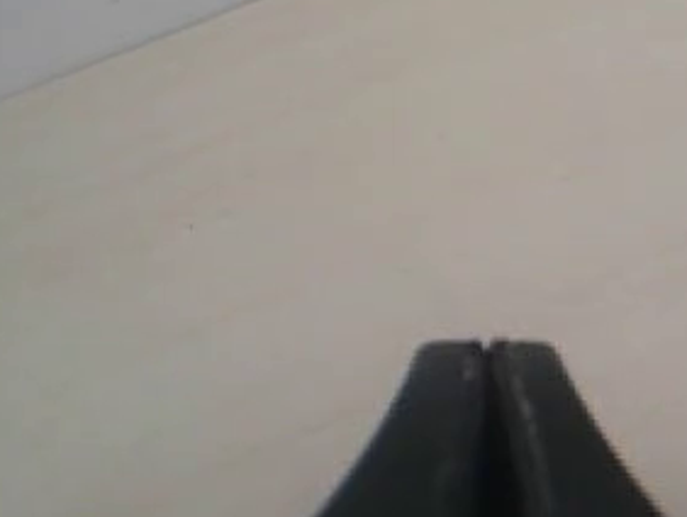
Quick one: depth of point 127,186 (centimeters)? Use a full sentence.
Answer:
The distance from the camera to point 127,186 is 64.1 cm.
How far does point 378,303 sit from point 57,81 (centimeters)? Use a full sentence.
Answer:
The 3D distance between point 57,81 and point 378,303 comes to 26.9 cm.
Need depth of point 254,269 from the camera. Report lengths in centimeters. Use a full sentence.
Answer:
Point 254,269 is at a depth of 58.3 cm.
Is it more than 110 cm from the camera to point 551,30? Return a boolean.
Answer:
false
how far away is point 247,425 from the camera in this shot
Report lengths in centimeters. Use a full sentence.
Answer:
The z-distance from the camera to point 247,425 is 53.4 cm.
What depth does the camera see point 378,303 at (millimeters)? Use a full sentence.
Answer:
Looking through the camera, point 378,303 is about 551 mm away.
